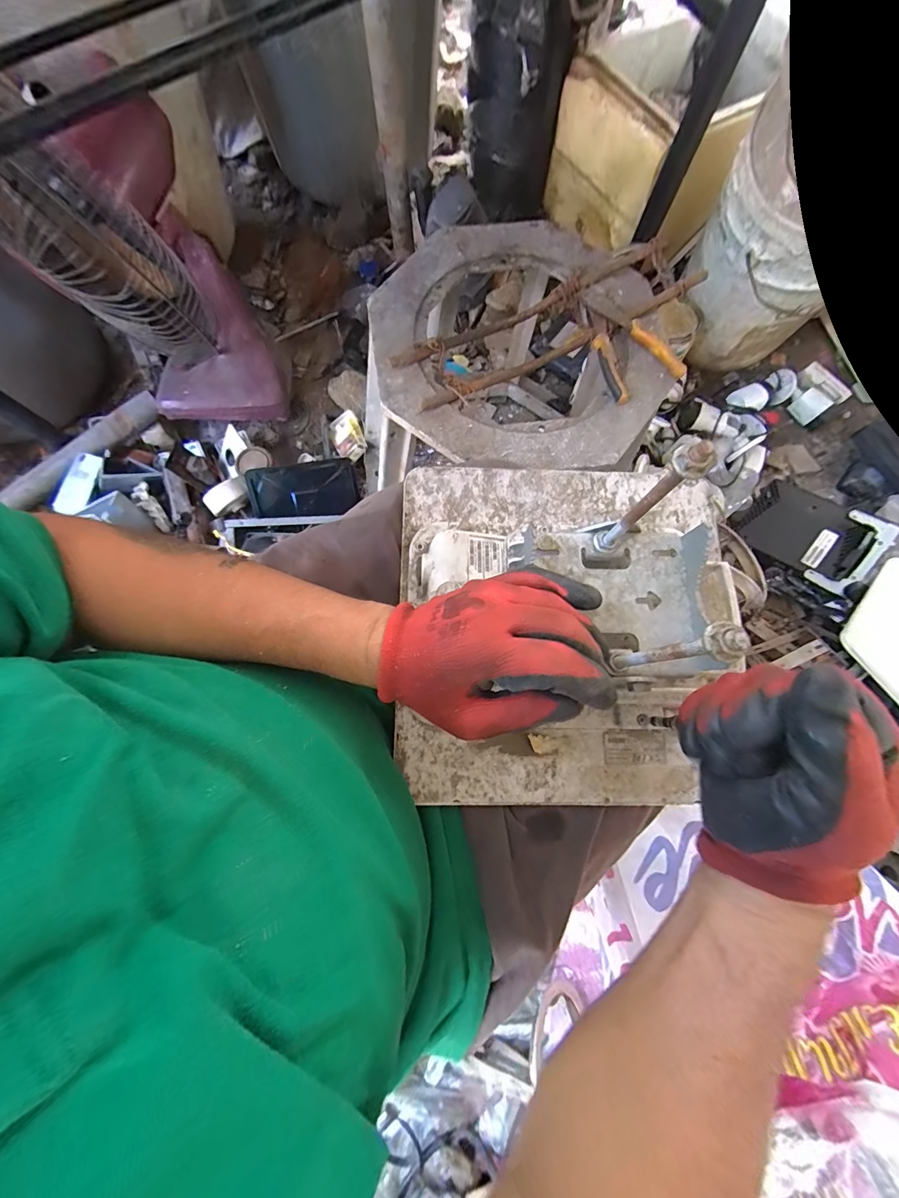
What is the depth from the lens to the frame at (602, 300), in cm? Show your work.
Edges: (375, 378), (674, 379)
Physical span across the line of sight ~ 40.2 cm
Span in the image = sqrt((674 - 375)**2 + (379 - 378)**2) = 299 px
Focal length ~ 400 px
Depth = focal length * physical span / span in the image = 400 * 40.2 / 299 = 53.8 cm
